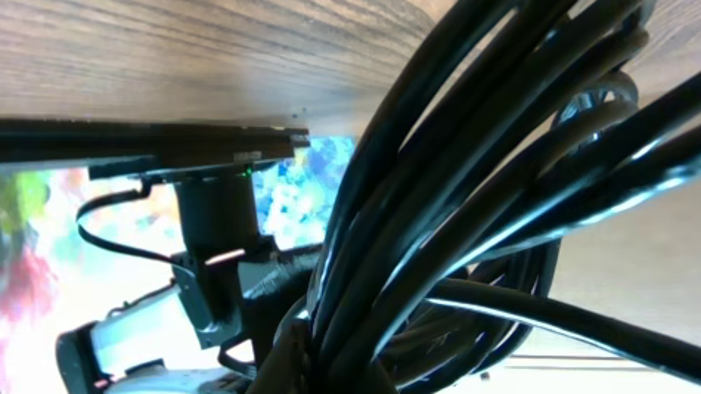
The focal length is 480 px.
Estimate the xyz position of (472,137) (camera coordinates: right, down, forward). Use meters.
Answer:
(0.019, -0.009, 0.075)

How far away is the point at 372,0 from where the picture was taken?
0.11m

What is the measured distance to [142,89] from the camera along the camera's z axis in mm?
178

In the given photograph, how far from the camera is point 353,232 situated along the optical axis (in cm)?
8.1

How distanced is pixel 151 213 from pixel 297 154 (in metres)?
0.42

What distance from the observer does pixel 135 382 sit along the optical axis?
1.540 ft

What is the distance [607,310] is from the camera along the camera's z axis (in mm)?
838

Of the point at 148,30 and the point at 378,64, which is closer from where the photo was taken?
the point at 148,30

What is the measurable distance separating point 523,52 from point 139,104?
0.603 ft

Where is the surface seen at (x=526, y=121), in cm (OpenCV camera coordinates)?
(2.9, -1.2, 7.9)

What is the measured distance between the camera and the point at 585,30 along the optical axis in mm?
75

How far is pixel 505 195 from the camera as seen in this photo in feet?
0.26

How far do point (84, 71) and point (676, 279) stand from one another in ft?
2.98

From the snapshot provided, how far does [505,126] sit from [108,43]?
0.319ft

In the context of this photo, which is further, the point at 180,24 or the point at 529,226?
the point at 180,24

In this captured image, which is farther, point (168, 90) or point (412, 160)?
point (168, 90)

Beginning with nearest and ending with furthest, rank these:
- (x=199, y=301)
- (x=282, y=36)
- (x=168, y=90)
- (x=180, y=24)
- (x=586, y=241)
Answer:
(x=180, y=24) → (x=282, y=36) → (x=168, y=90) → (x=199, y=301) → (x=586, y=241)

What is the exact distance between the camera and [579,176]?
7.6 cm

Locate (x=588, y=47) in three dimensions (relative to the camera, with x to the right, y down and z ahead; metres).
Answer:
(0.038, -0.024, 0.076)

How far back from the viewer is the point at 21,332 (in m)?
1.27

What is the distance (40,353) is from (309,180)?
917 millimetres

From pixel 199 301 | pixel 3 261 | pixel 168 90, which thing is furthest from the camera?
pixel 3 261

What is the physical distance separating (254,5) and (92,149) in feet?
0.58
